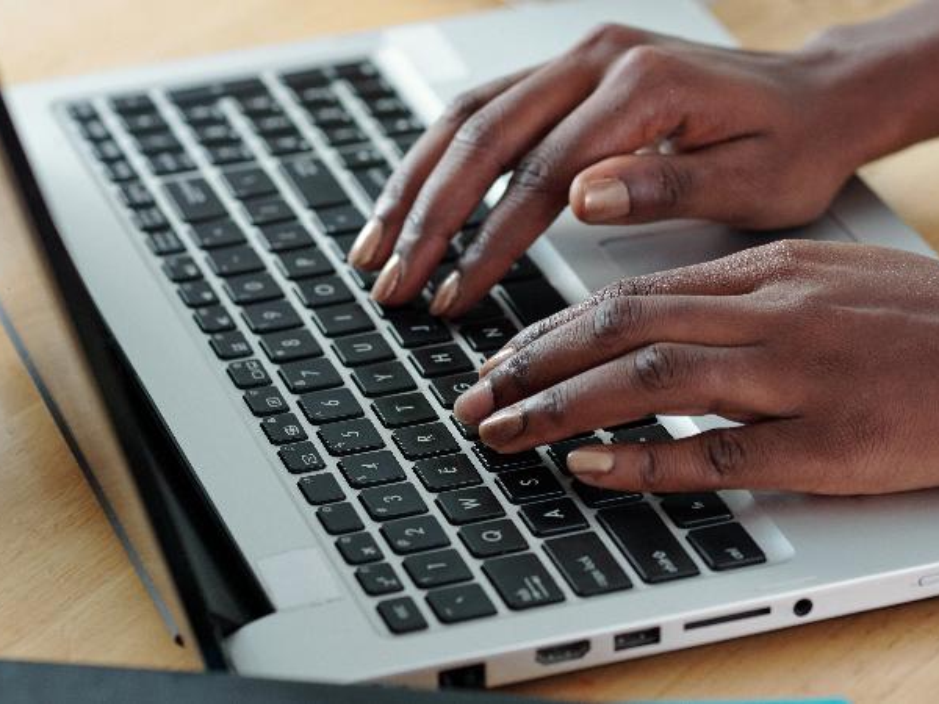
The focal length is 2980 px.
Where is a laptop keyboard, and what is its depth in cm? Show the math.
Pixel: (365, 362)
Opposite edges: (147, 94), (584, 595)
Span in pixels = sqrt((584 - 147)**2 + (595 - 94)**2) = 665 px
Actual span ~ 18.5 cm
Depth = focal length * actual span / span in pixels = 2980 * 18.5 / 665 = 82.9 cm
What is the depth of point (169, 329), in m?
0.84
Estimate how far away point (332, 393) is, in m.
0.81
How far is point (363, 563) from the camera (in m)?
0.73
